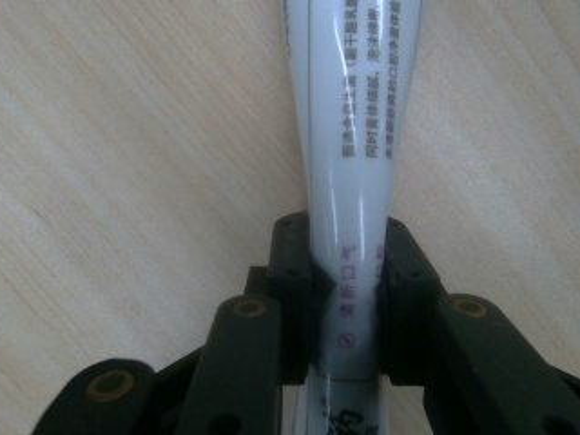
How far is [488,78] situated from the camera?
0.356 ft

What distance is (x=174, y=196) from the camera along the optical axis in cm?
11.6

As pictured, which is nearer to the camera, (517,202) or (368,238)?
(368,238)

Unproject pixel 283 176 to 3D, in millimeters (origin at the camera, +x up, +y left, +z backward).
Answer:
(12, 2, -114)

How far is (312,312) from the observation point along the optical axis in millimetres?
80

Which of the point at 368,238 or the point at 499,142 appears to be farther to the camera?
the point at 499,142

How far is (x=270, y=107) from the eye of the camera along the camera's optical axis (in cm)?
11.1

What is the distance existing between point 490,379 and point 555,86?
9.5 centimetres

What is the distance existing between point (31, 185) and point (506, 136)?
0.14 meters

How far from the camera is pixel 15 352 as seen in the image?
0.411 ft

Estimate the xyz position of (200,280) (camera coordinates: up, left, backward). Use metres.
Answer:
(-0.019, 0.027, -0.120)

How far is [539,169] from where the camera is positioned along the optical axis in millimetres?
112

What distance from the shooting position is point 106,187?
0.380 ft

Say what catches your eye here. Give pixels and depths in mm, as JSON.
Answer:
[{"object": "tube", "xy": [352, 109], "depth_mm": 71}]

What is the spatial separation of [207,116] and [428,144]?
63 mm

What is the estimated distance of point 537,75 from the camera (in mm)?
108

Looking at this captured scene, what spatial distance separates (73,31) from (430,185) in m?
0.11

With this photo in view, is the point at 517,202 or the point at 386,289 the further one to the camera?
the point at 517,202
